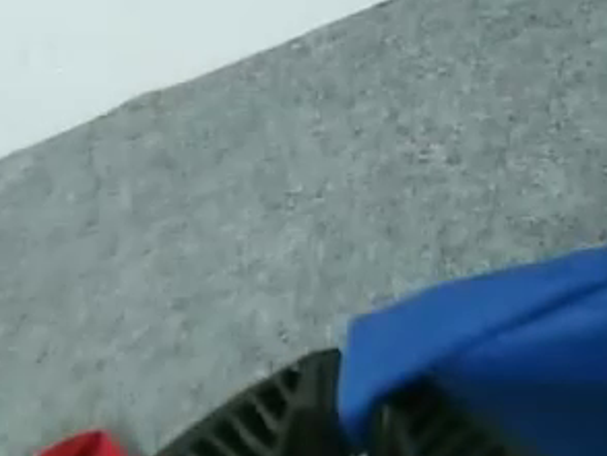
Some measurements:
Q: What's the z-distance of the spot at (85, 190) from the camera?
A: about 47.6 cm
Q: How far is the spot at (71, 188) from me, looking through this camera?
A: about 48.1 cm
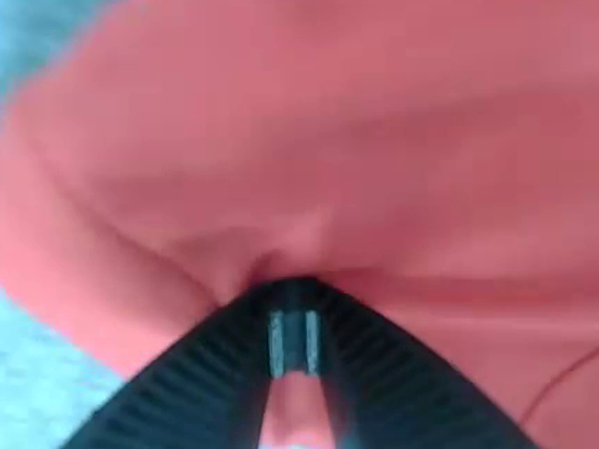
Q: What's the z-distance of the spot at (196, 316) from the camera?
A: about 13.1 cm
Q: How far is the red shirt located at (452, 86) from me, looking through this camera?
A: about 10.9 cm
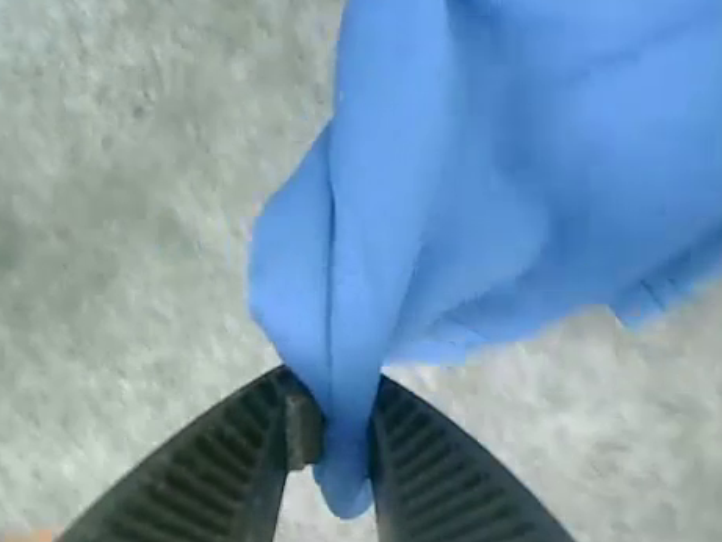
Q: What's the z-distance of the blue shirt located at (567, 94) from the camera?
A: about 18.9 cm
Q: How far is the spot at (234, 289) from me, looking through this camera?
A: about 22.9 cm
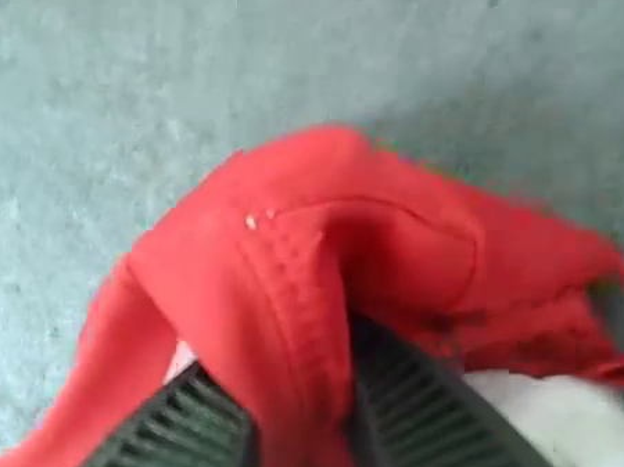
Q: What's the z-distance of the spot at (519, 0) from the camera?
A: about 24.2 cm
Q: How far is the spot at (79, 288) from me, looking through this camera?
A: about 30.2 cm
